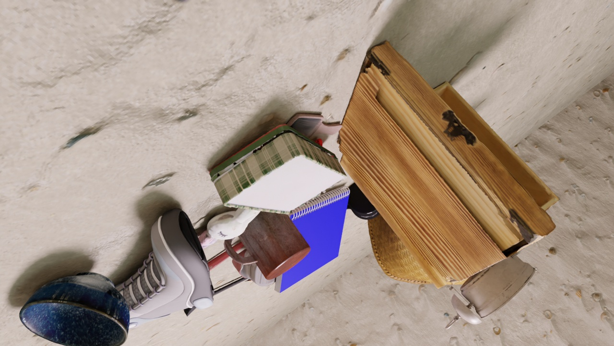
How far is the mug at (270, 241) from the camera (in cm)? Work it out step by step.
Edge pixels: (255, 217), (291, 267)
Physical size: about 10.0 cm
Apparent size = sqrt((291 - 255)^2 + (267 - 217)^2) = 62 px
Focal length: about 440 px
Depth = focal length * physical size / apparent size = 440 * 10.0 / 62 = 71.0 cm
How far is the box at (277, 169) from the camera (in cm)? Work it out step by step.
Edge pixels: (224, 205), (322, 146)
Physical size: about 15.0 cm
Apparent size = sqrt((322 - 224)^2 + (205 - 146)^2) = 114 px
Depth = focal length * physical size / apparent size = 440 * 15.0 / 114 = 57.9 cm
